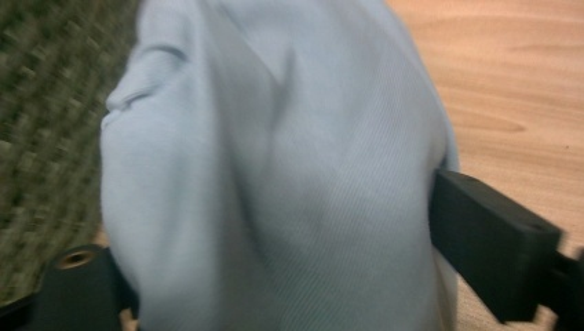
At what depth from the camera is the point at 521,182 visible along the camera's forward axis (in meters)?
0.141

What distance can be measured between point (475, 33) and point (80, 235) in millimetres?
232

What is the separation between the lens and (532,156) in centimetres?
14.5

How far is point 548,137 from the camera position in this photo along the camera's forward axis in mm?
147

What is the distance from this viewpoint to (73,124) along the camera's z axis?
0.395 feet

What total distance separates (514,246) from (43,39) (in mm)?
149

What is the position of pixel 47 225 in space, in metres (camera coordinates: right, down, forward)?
(-0.098, 0.024, 0.120)

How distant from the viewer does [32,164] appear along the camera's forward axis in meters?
0.108

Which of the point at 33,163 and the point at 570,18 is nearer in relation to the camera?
the point at 33,163

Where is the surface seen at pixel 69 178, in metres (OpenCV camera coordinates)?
(-0.093, 0.005, 0.124)

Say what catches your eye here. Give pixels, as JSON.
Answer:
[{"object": "cloth", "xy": [276, 138]}]

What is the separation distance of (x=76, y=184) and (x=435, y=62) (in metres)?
0.189

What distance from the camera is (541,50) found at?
0.532 ft

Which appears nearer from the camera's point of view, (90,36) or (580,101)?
(90,36)

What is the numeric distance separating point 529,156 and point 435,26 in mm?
87

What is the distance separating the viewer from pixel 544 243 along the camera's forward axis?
0.060 metres

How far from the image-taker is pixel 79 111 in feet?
0.398

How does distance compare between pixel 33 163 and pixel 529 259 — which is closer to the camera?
pixel 529 259
